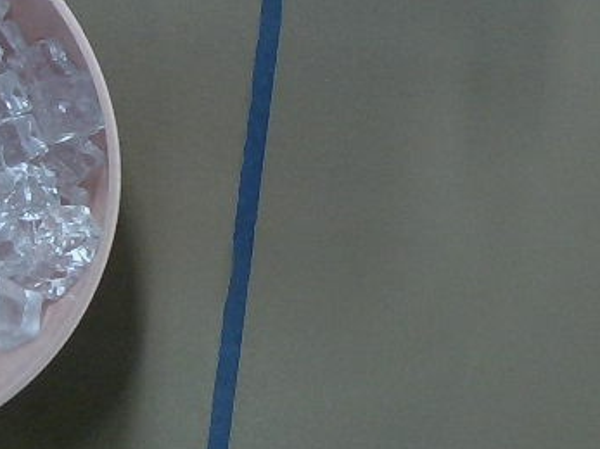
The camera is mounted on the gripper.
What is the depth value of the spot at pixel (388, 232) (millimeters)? The camera is 379 millimeters from the spot at pixel (388, 232).
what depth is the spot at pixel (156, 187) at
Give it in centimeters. 37.5 centimeters, roughly.
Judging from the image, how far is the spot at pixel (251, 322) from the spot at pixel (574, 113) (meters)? Roughly 0.182 meters in a straight line.
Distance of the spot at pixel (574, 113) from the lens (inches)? Roughly 14.8 inches.
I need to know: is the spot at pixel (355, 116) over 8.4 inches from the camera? Yes
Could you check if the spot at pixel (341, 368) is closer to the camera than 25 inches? Yes
